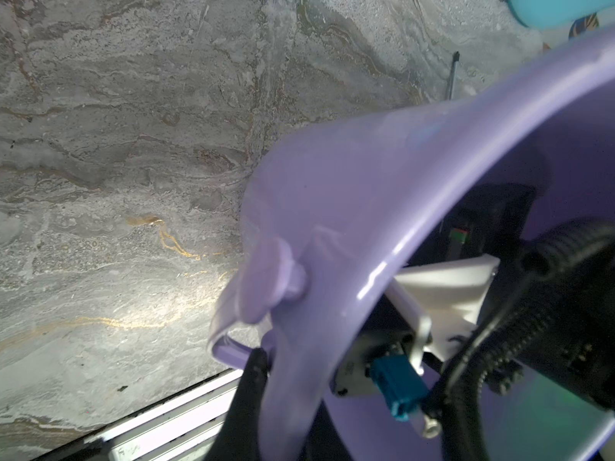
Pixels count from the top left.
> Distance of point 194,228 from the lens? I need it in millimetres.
228 mm
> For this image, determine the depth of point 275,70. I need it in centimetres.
24.7 cm
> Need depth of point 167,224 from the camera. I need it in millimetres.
217 mm
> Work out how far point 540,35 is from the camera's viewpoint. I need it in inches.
17.5 in
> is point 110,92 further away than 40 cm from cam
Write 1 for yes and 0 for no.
0
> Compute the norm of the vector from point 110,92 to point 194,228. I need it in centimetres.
12.1 cm
